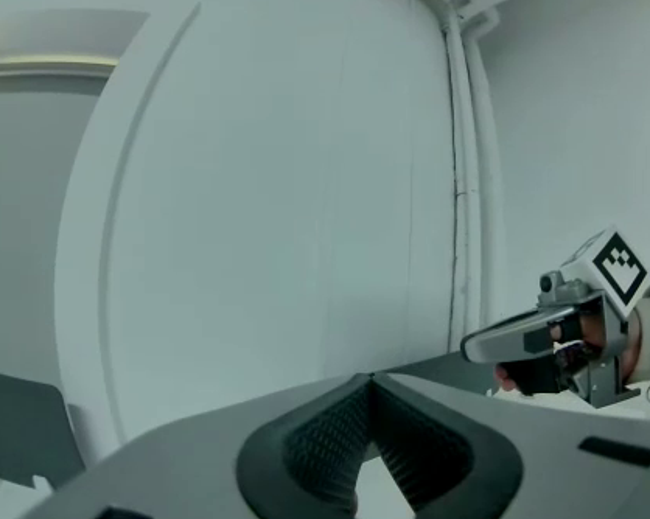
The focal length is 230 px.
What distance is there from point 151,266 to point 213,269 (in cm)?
8.9

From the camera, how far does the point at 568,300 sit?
0.139m

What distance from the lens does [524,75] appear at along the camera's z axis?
0.540m

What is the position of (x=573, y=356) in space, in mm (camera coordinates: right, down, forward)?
(217, 89, 129)

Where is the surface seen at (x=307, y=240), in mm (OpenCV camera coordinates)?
(-31, -34, 408)

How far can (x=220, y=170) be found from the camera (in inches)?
13.92

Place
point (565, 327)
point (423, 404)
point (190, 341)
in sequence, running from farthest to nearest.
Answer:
point (190, 341) → point (565, 327) → point (423, 404)

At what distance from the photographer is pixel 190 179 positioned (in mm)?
334

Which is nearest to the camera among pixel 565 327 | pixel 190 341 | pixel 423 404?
pixel 423 404

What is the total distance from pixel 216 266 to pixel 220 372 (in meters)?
0.161

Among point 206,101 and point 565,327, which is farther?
point 206,101

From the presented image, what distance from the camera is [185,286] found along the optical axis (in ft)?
1.068

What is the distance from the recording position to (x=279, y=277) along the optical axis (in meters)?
0.385

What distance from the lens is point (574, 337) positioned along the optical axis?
12.5 cm

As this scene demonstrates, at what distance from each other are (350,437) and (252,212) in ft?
1.145

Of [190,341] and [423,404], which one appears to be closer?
[423,404]

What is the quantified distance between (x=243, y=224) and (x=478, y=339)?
0.349 meters

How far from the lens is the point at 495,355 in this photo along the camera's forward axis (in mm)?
158

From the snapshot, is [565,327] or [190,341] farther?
[190,341]

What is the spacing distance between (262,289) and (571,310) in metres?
0.389

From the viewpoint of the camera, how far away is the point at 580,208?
1.399 ft

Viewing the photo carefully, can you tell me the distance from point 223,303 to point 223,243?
9.0 centimetres

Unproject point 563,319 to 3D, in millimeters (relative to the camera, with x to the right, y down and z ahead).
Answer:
(195, 50, 131)
